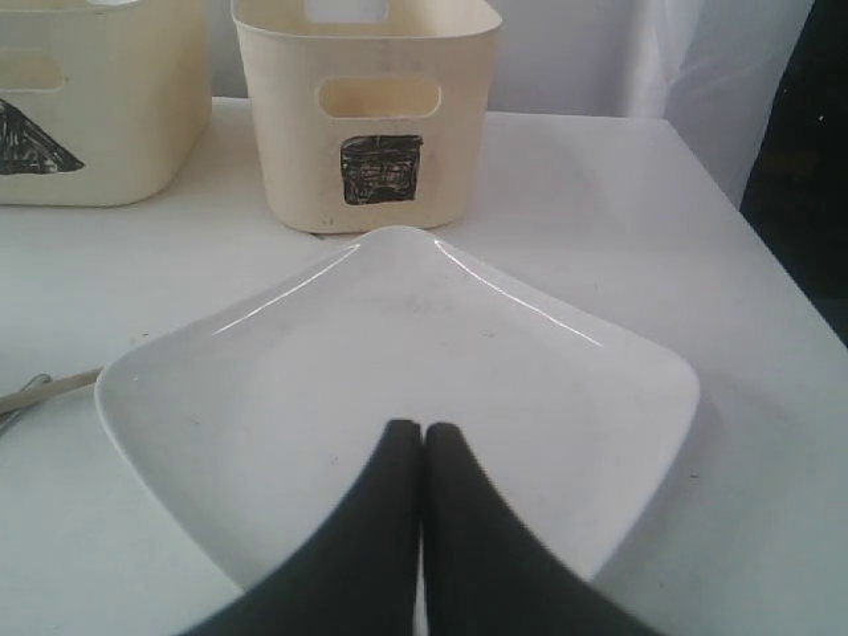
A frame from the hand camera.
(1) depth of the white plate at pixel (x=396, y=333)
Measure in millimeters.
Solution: 408
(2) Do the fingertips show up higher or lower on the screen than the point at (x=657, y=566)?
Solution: higher
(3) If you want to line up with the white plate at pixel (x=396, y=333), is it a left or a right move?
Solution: left
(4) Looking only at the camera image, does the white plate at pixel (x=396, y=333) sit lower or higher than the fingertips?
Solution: higher
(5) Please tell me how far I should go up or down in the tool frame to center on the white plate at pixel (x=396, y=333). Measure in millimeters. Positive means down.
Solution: 96
